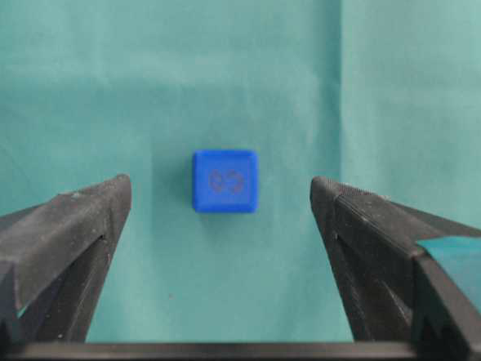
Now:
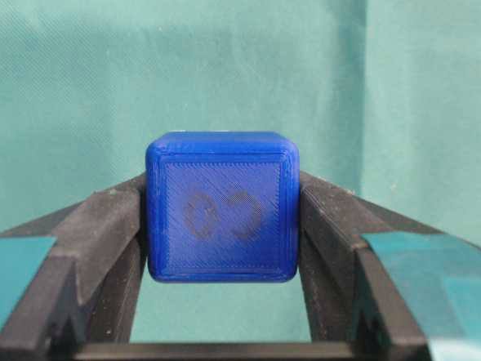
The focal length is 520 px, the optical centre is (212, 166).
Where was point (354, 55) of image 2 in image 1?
[333, 104]
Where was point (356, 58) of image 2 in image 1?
[334, 106]
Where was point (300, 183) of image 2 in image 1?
moved
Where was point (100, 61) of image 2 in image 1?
[149, 108]
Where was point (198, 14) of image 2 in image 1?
[220, 75]
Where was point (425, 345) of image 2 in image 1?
on the gripper
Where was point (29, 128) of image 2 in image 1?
[97, 156]
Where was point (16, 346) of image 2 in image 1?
on the gripper
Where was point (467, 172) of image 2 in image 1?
[419, 190]
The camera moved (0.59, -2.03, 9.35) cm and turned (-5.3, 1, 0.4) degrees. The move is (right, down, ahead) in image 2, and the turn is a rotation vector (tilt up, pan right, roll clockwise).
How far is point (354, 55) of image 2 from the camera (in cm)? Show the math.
Match in image 1: (333, 104)
Lens distortion: small
Corrected for the turn = (333, 104) rotated by (5.3, -1, -0.4) degrees = (325, 54)
Shift in x = 325 - 354 = -29 px
Pixels from centre = 325 - 212 = 113 px
Depth = (focal length · move right - pixels from centre · move ahead) / shift = (520 · 0.59 - 113 · 9.35) / (-29) = (306.8 - 1056.55) / (-29) = -749.75 / (-29) = 25.9 cm
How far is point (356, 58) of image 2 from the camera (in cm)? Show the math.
Match in image 1: (334, 106)
Lens distortion: small
Corrected for the turn = (334, 106) rotated by (5.3, -1, -0.4) degrees = (326, 56)
Shift in x = 326 - 356 = -30 px
Pixels from centre = 326 - 212 = 114 px
Depth = (focal length · move right - pixels from centre · move ahead) / shift = (520 · 0.59 - 114 · 9.35) / (-30) = (306.8 - 1065.9) / (-30) = -759.1 / (-30) = 25.3 cm
